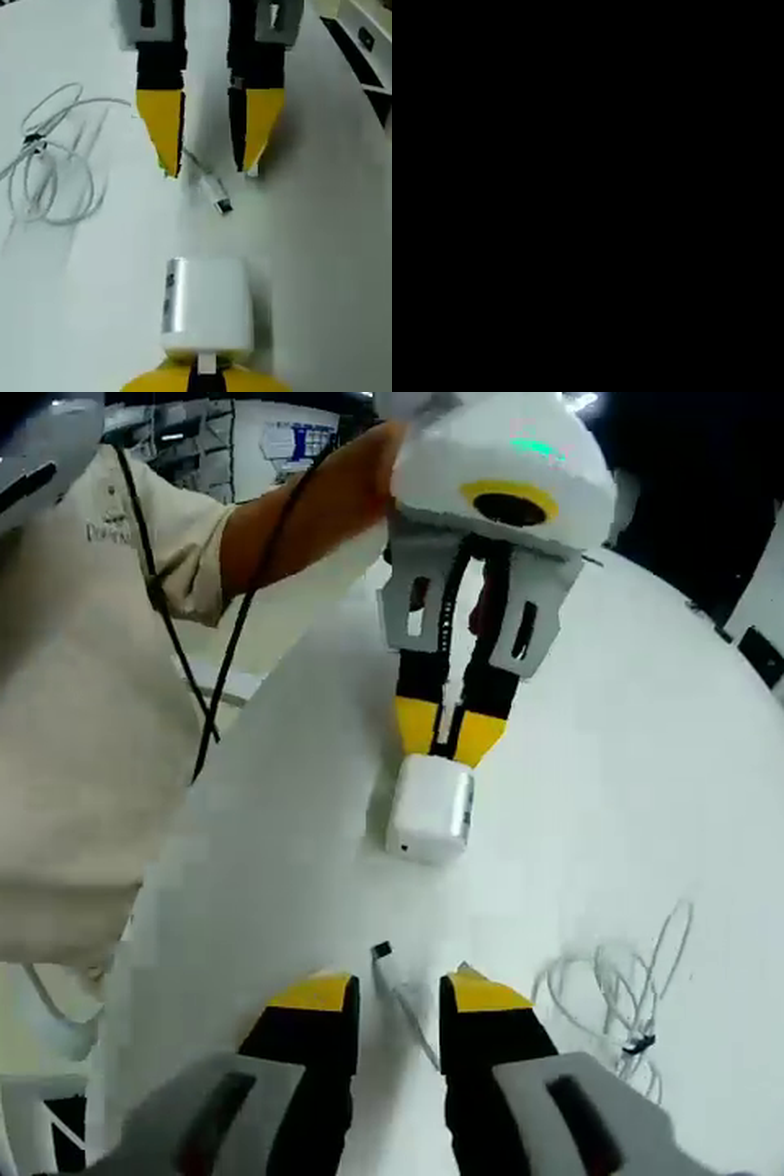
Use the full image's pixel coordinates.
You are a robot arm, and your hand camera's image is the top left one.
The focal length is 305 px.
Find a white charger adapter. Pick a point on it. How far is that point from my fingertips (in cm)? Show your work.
Where the fingertips would meet: at (194, 336), depth: about 12.4 cm
White charger adapter: at (204, 303), depth: about 10.7 cm
Forward = object depth - fingertip depth = 10.7 - 12.4 = -1.7 cm
Right of the fingertips: about 0.4 cm
Down from the fingertips: about -2.0 cm
Total distance = sqrt(forward^2 + right^2 + down^2) = sqrt((-1.7)^2 + 0.4^2 + (-2.0)^2) = 2.7 cm
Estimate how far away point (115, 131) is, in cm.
21.5
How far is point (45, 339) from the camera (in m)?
0.138
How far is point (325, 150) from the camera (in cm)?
19.5
